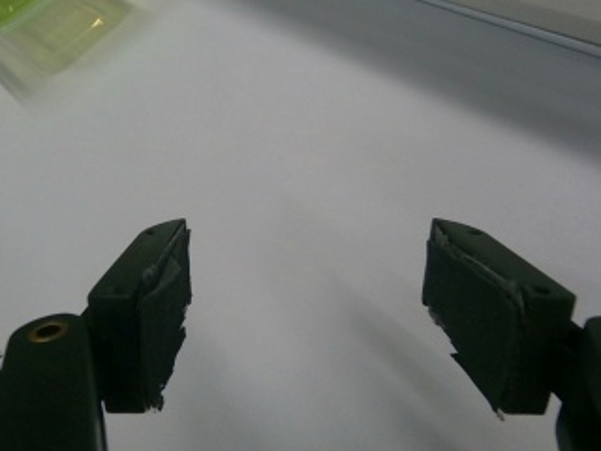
For this image, determine the depth of the point at (367, 119). Report lengths in m. Reply in plain English.
Answer: The point at (367, 119) sits about 0.199 m away.
Where along the depth axis is the point at (76, 47), counting from the camera in m? Reply in plain English.
Answer: It's roughly 0.291 m from the lens.
For this image, determine the depth of the point at (92, 76). Report lengths in m. Reply in plain English.
Answer: 0.269 m.
Give me the range from the camera to the point at (201, 419). Report lengths in m. Reply in plain English.
Answer: Somewhere near 0.150 m.
I want to know how far the point at (42, 70) is from the camera. Report lengths in m. Reply in plain English.
Answer: Its depth is about 0.288 m.
Compute the depth of the point at (464, 141) in camera coordinates. Report lengths in m. Reply in plain English.
Answer: Looks like 0.181 m.
